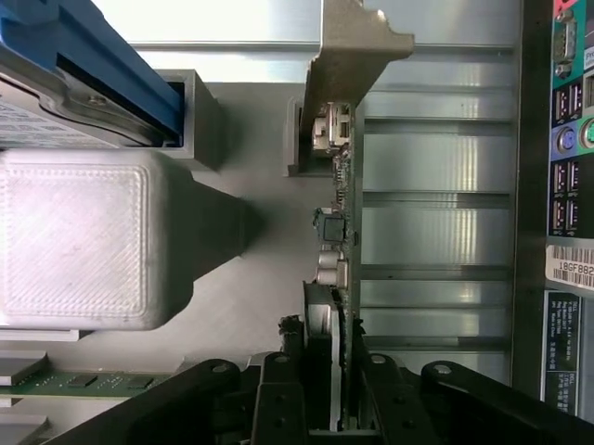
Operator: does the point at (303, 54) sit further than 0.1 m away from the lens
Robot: yes
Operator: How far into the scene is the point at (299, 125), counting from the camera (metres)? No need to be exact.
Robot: Approximately 0.15 m.
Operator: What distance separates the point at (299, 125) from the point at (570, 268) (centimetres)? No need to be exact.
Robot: Around 14 cm.
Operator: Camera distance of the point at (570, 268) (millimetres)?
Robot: I'd say 166 mm.
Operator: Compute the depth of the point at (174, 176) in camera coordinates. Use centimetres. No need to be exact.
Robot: 6 cm or so.
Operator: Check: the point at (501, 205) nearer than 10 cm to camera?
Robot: no
